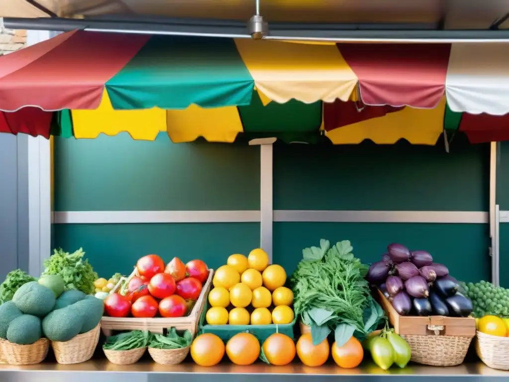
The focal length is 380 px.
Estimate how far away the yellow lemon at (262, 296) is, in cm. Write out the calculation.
Edge pixels: (261, 286), (261, 307)
Physical size ≈ 15.1 cm
Apparent size = 307 - 286 = 21 px
Distance = focal length * physical size / apparent size = 380 * 15.1 / 21 = 273.2 cm
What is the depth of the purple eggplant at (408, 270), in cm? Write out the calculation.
Edge pixels: (398, 274), (416, 266)
Physical size ≈ 13.6 cm
Apparent size = sqrt((416 - 398)^2 + (274 - 266)^2) = 20 px
Distance = focal length * physical size / apparent size = 380 * 13.6 / 20 = 258.4 cm
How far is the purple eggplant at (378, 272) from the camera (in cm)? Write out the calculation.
Edge pixels: (368, 270), (390, 270)
Physical size ≈ 15.9 cm
Apparent size = 390 - 368 = 22 px
Distance = focal length * physical size / apparent size = 380 * 15.9 / 22 = 274.6 cm
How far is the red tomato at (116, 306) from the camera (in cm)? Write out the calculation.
Edge pixels: (104, 305), (131, 305)
Physical size ≈ 18.6 cm
Apparent size = 131 - 104 = 27 px
Distance = focal length * physical size / apparent size = 380 * 18.6 / 27 = 261.8 cm
